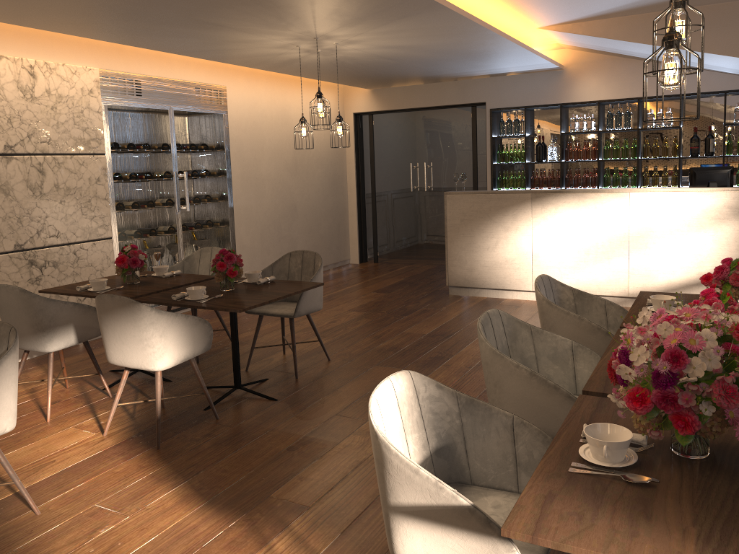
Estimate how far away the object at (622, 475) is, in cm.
162.4
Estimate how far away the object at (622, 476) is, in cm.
159.6
